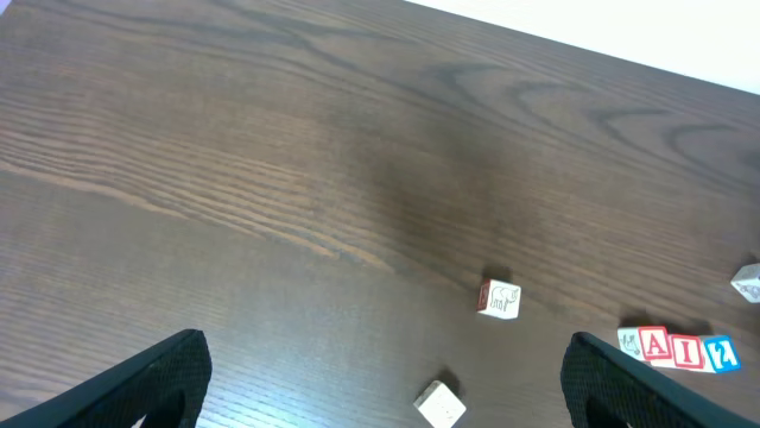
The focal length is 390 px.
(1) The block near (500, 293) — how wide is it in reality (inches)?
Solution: About 1.4 inches
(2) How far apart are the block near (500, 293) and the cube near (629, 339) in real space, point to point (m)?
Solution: About 0.139 metres
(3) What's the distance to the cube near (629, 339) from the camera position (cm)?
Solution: About 37.3 centimetres
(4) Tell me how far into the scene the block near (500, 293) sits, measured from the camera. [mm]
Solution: About 364 millimetres
